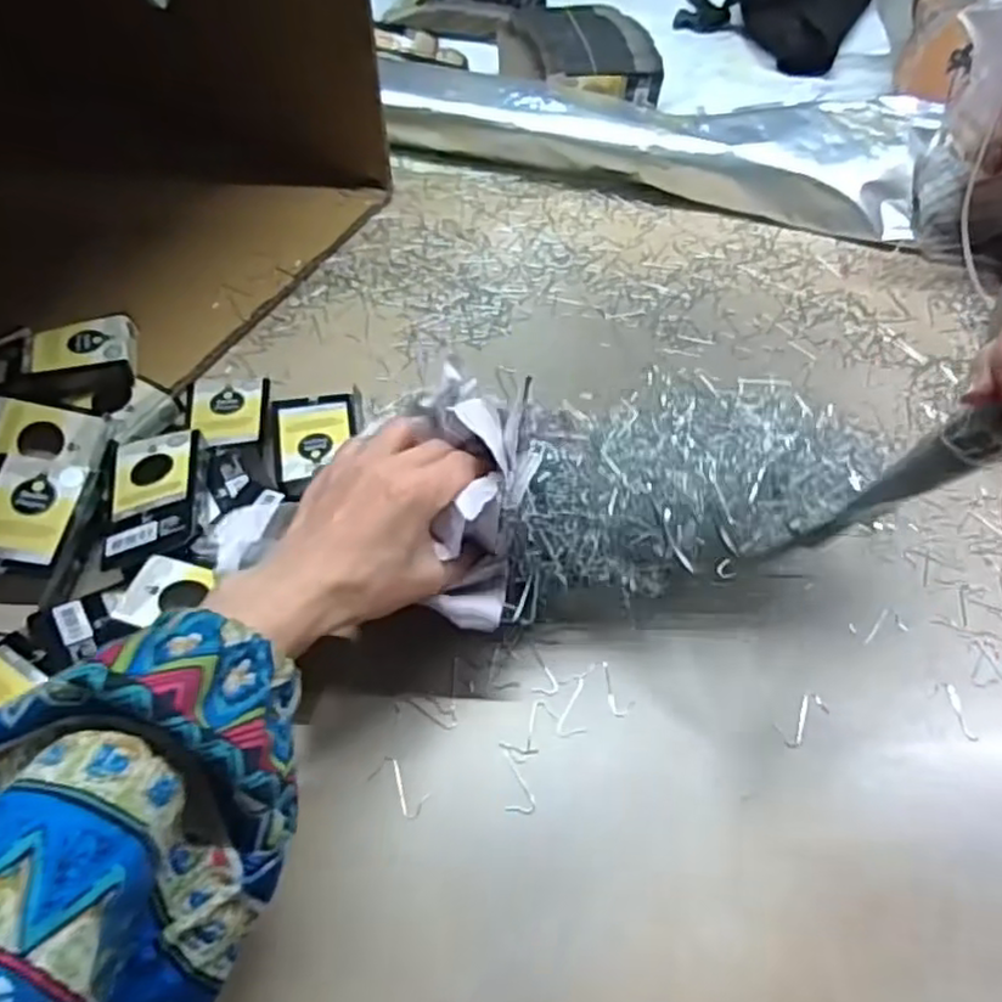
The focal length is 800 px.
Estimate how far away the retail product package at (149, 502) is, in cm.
48.7
